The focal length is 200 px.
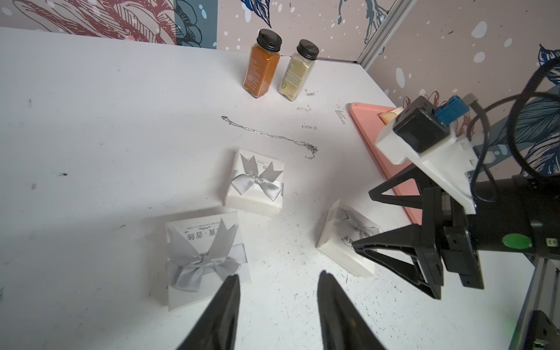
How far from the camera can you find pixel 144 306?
188mm

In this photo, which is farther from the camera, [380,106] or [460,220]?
[380,106]

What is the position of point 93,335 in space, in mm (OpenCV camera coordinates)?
(-158, 132, 167)

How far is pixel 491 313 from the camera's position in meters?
0.338

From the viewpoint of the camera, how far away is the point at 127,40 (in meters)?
0.362

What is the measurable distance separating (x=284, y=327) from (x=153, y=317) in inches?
5.29

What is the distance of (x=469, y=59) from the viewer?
0.532 m

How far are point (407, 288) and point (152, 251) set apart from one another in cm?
35.9

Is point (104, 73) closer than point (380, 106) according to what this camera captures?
Yes

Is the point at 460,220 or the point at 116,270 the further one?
the point at 116,270

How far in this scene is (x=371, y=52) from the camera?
0.731 m

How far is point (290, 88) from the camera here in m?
0.426

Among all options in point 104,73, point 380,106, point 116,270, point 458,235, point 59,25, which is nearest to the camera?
point 458,235

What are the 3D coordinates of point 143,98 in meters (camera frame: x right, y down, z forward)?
(-0.214, -0.108, 0.309)

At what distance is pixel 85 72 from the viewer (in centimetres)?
29.7

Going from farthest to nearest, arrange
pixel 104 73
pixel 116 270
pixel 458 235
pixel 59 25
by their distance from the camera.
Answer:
pixel 59 25
pixel 104 73
pixel 116 270
pixel 458 235

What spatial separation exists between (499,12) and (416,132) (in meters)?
0.624

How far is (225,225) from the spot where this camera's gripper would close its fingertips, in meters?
0.137

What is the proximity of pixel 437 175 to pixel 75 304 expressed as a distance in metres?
0.327

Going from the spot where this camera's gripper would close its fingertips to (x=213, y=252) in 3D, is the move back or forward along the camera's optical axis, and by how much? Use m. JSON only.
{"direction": "forward", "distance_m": 0.102}

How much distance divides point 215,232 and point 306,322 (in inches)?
5.79

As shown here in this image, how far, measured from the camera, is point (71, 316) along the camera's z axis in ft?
0.554

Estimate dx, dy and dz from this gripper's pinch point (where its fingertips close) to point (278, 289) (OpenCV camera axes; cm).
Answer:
(0.0, 8.4, 14.3)

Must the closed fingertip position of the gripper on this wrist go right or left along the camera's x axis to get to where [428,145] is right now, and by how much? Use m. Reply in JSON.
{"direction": "right", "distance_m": 0.120}

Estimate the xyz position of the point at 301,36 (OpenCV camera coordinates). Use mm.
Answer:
(67, -367, 573)

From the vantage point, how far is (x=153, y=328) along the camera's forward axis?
18.3 cm

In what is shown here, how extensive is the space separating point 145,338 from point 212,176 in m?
0.174
